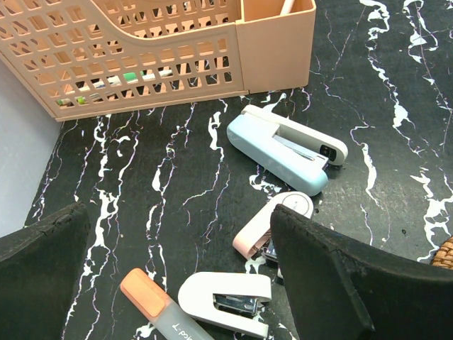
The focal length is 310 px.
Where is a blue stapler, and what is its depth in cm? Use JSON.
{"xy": [292, 150], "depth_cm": 26.7}
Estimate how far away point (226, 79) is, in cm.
34.8
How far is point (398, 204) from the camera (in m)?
0.243
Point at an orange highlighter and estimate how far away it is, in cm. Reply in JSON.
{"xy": [154, 304], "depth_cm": 23.5}
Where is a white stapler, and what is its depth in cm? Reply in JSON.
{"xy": [215, 293], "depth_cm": 22.1}
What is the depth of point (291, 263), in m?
0.125
